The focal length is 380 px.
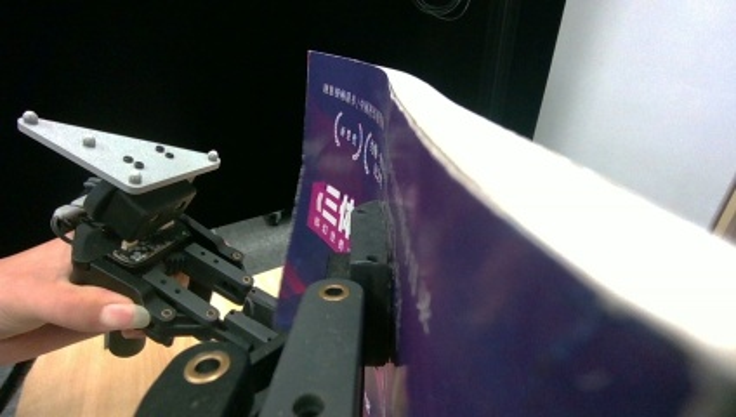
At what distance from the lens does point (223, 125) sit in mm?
1206

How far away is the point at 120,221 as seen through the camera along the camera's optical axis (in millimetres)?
206

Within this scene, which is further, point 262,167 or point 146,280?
point 262,167

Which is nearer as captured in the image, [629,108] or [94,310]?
[94,310]

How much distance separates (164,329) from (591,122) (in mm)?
1636

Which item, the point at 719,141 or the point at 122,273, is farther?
the point at 719,141

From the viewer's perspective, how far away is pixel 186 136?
1.16m

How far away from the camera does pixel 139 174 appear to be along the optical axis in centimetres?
19.5

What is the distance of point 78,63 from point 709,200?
1.86 metres

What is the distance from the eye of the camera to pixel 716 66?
1.09 meters

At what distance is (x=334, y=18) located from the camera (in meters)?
1.23

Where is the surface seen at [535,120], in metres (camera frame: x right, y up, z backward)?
(0.640, 0.332, -1.424)

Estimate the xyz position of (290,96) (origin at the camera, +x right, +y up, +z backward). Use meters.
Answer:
(-0.258, 0.381, -1.283)

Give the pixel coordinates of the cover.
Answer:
(523, 287)

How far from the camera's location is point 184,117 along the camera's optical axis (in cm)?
112.9

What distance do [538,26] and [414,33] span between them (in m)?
0.43

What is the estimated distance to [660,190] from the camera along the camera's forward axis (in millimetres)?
1301

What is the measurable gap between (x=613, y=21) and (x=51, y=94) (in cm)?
171.8
